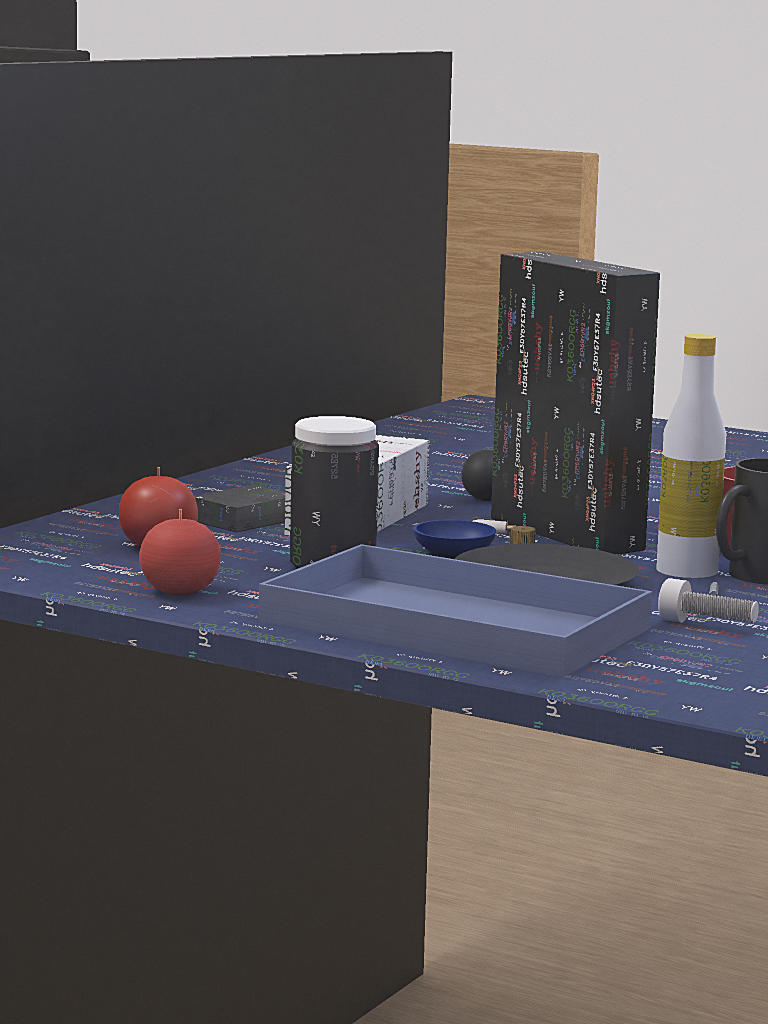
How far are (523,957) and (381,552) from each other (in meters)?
1.477

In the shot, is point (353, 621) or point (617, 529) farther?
point (617, 529)

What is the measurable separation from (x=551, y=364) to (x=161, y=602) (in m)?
0.502

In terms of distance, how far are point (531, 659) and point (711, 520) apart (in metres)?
0.385

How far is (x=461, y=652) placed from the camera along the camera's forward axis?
1.953m

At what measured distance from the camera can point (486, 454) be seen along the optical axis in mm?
2527

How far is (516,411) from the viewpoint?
2.407 meters

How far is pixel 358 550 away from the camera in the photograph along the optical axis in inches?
86.01

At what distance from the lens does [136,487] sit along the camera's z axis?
2.271 meters

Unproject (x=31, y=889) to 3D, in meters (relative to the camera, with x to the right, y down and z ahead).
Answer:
(-0.392, 0.420, 2.576)

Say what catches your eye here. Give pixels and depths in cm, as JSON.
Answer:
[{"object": "mug", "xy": [746, 522], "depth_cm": 222.1}, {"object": "bowl", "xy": [453, 536], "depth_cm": 234.1}]

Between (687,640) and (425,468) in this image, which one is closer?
(687,640)

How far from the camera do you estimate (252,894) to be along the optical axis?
298.3cm

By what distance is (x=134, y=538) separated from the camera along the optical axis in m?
2.272

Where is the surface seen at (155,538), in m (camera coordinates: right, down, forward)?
(-0.207, 0.024, 2.104)

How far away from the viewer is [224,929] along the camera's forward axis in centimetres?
293.6

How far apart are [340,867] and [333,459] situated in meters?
1.127

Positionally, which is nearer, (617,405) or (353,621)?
(353,621)
